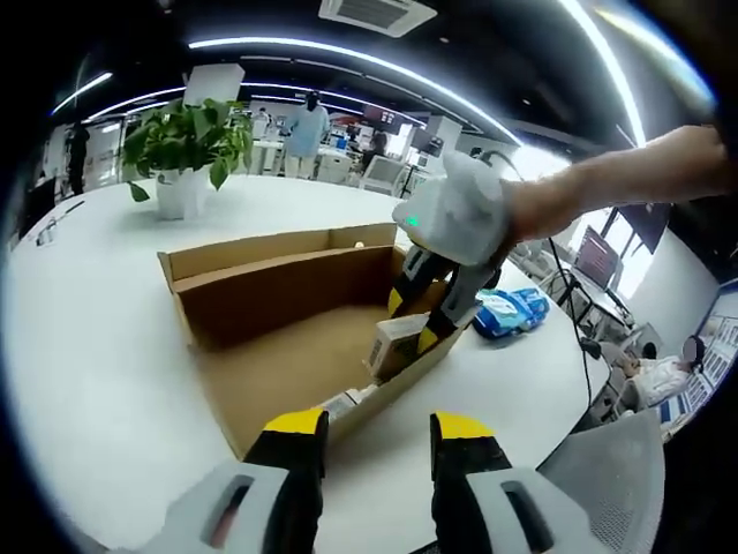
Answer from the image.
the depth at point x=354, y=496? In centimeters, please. about 15.2 cm
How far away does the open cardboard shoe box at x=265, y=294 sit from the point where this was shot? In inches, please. about 9.0 in
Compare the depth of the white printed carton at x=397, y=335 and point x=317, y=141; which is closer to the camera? the white printed carton at x=397, y=335
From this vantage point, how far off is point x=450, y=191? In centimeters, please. about 14.2 cm
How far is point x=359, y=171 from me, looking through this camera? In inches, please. about 99.9 in
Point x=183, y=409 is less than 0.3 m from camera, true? yes
